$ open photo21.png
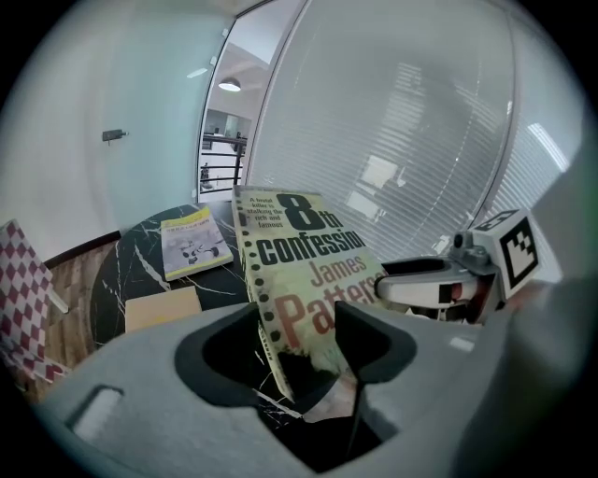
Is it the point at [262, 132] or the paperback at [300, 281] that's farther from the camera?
The point at [262, 132].

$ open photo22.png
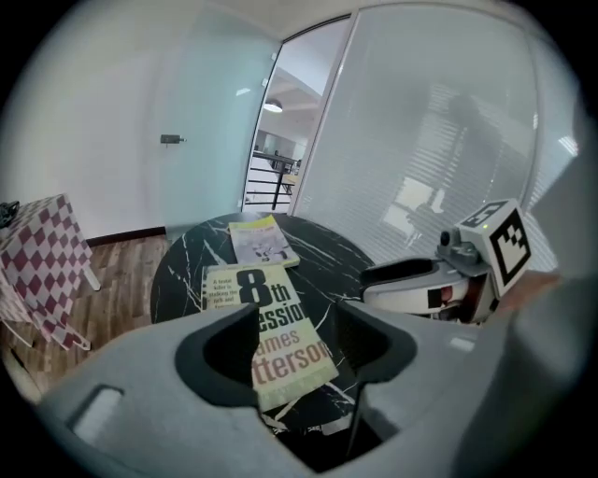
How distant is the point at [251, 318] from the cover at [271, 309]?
16.5 cm.

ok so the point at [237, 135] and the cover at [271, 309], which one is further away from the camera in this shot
The point at [237, 135].

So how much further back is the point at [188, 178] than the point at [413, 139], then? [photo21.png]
94.0 cm.

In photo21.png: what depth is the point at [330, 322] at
9.9 cm.

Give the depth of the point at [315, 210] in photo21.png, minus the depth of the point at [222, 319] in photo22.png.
11.0 cm.

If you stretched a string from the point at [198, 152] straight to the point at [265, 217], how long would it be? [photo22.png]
131.4 cm.

